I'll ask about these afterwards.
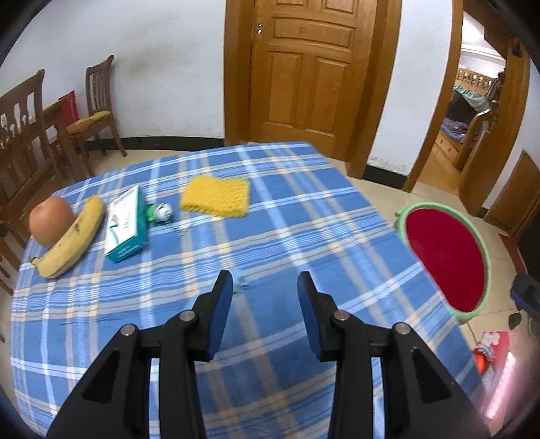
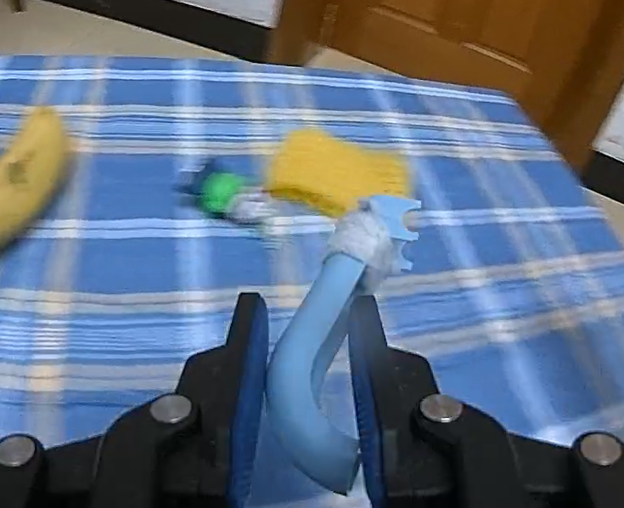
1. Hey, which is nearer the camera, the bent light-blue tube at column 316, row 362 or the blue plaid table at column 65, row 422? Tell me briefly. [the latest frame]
The bent light-blue tube sits closer.
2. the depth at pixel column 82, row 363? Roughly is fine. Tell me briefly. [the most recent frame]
20 cm, roughly.
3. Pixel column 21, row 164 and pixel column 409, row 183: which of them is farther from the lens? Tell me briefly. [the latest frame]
That's pixel column 409, row 183.
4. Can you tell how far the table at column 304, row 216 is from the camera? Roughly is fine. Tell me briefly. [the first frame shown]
Estimated at 25 cm.
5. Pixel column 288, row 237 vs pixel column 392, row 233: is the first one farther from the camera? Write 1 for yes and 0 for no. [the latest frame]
1
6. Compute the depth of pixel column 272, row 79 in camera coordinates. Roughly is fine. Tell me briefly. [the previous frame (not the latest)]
The camera is 120 cm from pixel column 272, row 79.
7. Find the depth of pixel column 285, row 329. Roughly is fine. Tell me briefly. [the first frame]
15 cm or so.
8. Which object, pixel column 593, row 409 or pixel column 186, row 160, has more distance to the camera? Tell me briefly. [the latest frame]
The farther one is pixel column 186, row 160.
